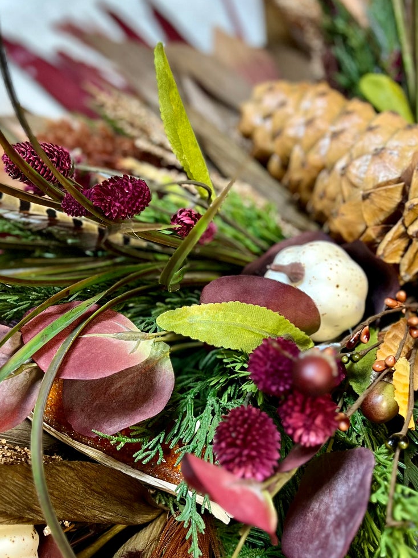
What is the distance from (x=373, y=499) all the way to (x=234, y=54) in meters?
0.53

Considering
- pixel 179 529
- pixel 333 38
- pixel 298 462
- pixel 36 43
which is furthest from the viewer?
pixel 36 43

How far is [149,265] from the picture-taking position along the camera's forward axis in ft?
1.49

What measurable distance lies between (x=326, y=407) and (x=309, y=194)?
9.6 inches

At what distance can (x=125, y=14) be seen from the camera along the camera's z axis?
3.23 feet

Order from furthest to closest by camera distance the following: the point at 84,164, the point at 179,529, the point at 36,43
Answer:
the point at 36,43 → the point at 84,164 → the point at 179,529

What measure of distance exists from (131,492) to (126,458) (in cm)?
2

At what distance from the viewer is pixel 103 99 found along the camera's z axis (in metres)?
0.62

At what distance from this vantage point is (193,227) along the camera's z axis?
39cm

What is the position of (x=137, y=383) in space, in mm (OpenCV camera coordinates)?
(-37, 54, 411)

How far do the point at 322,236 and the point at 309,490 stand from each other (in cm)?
18

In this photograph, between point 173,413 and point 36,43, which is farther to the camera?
point 36,43

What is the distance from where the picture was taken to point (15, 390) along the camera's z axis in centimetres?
39

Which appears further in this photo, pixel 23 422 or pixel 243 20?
pixel 243 20

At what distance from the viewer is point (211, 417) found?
1.41 feet

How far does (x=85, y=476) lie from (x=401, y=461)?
169 millimetres

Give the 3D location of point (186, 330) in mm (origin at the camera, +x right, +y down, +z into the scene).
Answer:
(-11, 25, 393)

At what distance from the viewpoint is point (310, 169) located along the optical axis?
56cm

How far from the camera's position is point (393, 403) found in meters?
0.42

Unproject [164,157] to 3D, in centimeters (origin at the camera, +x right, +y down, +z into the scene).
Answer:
(-3, -9, 60)

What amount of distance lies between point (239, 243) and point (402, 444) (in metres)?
0.19

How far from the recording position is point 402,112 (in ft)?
1.90

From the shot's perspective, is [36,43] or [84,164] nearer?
[84,164]
